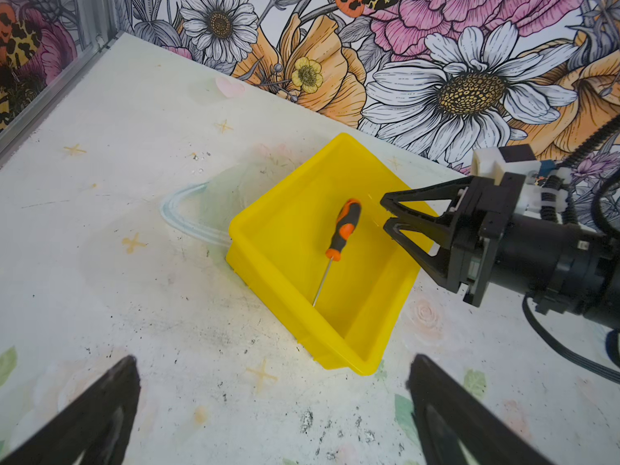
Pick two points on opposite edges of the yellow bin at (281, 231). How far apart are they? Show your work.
Physical span ≈ 17.6 cm
Opposite edges: (279, 183), (398, 314)
Span in pixels = √((398 - 279)² + (314 - 183)²) = 177 px
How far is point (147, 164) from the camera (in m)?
0.355
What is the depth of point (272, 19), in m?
0.450
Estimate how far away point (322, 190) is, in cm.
42.9
